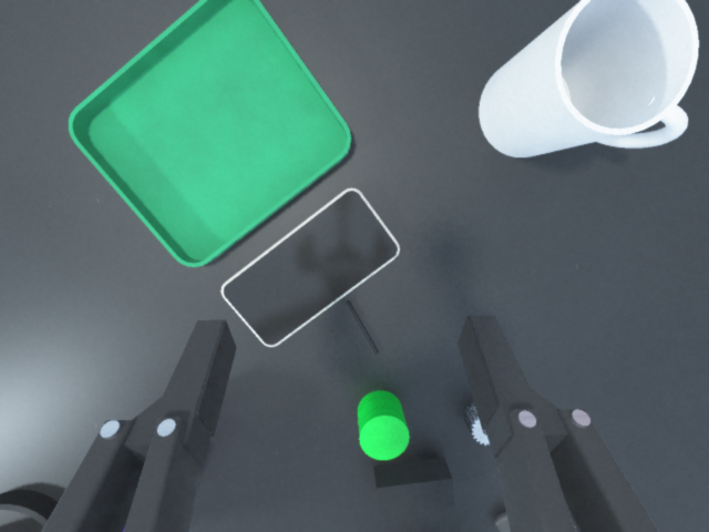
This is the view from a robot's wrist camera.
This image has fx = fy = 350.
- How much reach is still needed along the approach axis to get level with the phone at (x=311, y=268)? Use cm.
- 14.0 cm.
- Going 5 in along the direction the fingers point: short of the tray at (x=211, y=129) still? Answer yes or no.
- Yes.
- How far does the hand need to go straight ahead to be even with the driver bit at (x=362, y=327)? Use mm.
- 115 mm.
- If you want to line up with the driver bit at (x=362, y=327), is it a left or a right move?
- Right.
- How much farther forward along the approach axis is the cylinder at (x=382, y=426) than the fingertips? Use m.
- 0.045 m.
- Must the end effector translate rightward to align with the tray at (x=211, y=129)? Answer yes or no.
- No.
